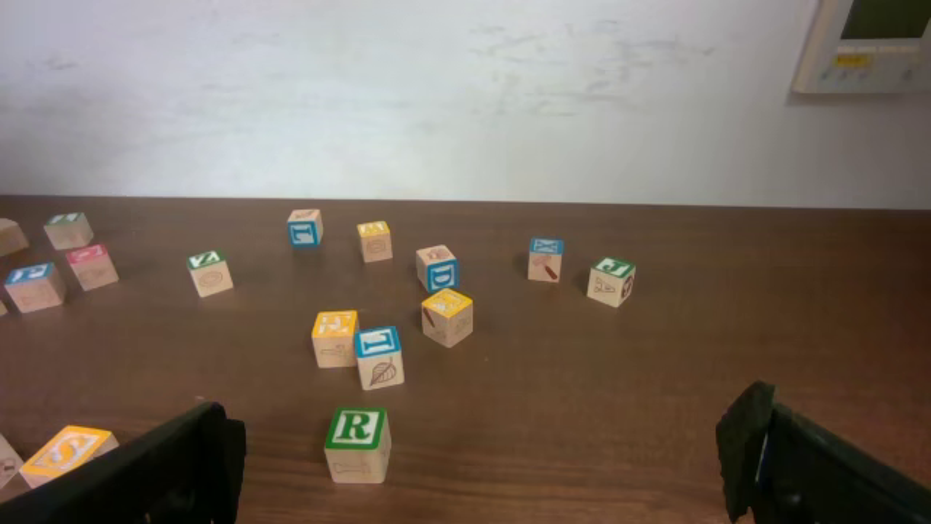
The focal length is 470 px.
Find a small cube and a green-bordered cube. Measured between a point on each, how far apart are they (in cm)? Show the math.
Small cube: pixel (613, 271), depth ~ 41.3 cm
Green-bordered cube: pixel (208, 268), depth ~ 43.5 cm
Gap in the image plane ~ 36.7 cm
Depth gap = 43.5 - 41.3 = 2.2 cm
Total distance = sqrt(gap in the image plane**2 + depth gap**2) = sqrt(36.7**2 + 2.2**2) = 36.8 cm
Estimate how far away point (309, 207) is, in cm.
61.7
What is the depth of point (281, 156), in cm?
61.4
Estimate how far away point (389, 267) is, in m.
0.483
